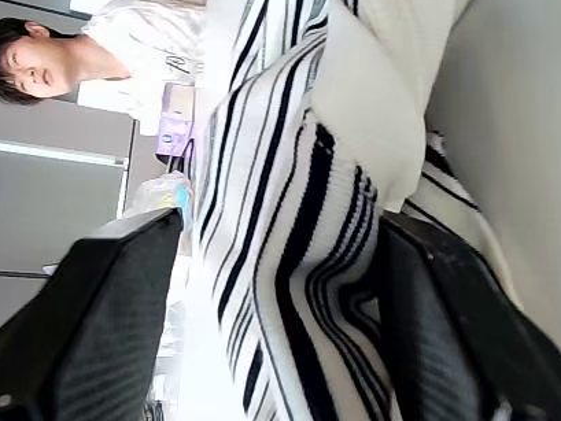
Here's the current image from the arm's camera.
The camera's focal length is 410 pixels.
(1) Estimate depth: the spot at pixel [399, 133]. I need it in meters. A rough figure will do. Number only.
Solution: 0.09
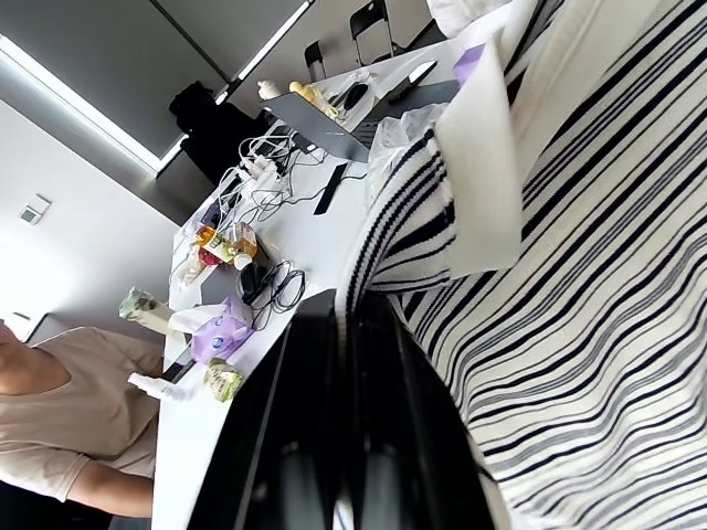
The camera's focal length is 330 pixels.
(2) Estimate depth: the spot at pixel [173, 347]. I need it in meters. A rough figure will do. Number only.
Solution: 0.88
